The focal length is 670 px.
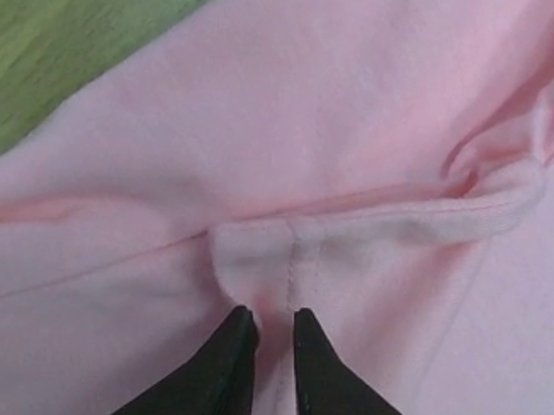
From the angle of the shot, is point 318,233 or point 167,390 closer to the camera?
point 167,390

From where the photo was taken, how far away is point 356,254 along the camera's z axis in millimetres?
151

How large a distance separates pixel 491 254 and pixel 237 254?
73 mm

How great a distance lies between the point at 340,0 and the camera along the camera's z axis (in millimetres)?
152

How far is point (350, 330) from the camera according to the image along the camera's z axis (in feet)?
0.509

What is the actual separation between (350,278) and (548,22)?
8.1 centimetres

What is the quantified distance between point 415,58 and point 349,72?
0.055 ft

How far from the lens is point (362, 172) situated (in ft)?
0.506

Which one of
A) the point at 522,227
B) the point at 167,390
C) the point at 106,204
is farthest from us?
the point at 522,227

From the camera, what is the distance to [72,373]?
14.2 cm

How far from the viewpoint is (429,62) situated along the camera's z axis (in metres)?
0.156

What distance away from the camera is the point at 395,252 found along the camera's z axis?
0.154m

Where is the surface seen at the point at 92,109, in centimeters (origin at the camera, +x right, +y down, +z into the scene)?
(-3.8, -2.0, 13.9)

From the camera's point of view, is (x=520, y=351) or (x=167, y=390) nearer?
(x=167, y=390)

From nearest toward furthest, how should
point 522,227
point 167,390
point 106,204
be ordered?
point 167,390 < point 106,204 < point 522,227

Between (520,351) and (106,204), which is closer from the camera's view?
(106,204)

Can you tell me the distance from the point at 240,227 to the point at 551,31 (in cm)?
9.2

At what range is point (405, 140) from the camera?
15.6cm

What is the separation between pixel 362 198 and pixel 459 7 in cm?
5.1

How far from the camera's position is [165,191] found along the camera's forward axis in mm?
143

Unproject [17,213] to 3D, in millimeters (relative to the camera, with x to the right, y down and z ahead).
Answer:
(-53, 1, 137)

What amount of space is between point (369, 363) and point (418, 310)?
0.68 inches

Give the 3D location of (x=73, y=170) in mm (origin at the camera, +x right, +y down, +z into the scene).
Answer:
(-41, -7, 138)
